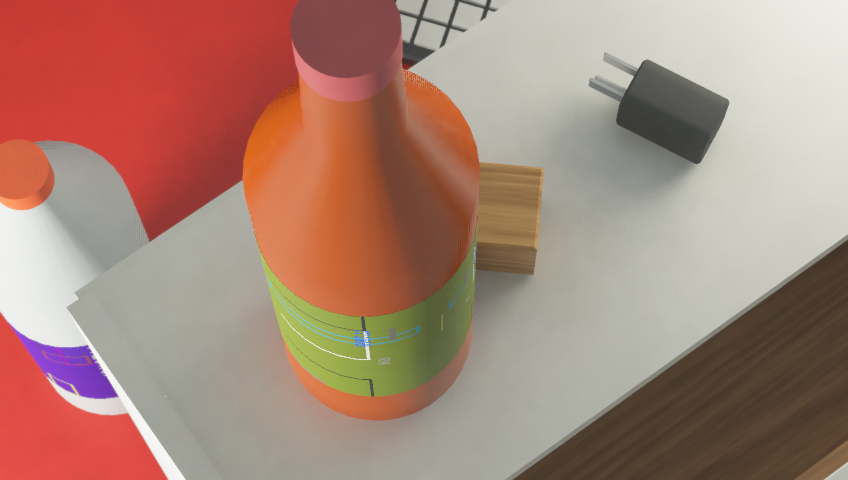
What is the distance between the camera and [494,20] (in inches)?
35.62

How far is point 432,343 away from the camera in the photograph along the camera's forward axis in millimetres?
769

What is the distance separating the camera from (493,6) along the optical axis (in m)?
1.35

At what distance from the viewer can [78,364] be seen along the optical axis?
117.3cm

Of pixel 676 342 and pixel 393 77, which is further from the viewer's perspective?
pixel 676 342

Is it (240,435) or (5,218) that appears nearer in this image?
(240,435)

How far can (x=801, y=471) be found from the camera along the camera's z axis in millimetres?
945

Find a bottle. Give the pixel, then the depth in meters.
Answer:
(365, 215), 0.651 meters

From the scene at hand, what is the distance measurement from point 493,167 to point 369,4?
0.27 m

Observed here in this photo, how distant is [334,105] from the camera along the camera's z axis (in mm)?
595

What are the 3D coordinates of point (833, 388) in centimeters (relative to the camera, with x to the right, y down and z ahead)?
(18.3, 6.6, 95.6)

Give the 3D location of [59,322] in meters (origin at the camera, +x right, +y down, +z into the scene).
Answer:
(-0.186, 0.042, 1.094)

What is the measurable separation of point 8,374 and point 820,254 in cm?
59.4

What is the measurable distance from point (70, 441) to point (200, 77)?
24.5 cm

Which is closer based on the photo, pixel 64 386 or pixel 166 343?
pixel 166 343

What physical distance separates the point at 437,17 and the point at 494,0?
0.124 ft

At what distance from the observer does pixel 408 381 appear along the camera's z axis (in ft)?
2.63

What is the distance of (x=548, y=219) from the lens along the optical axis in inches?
34.54
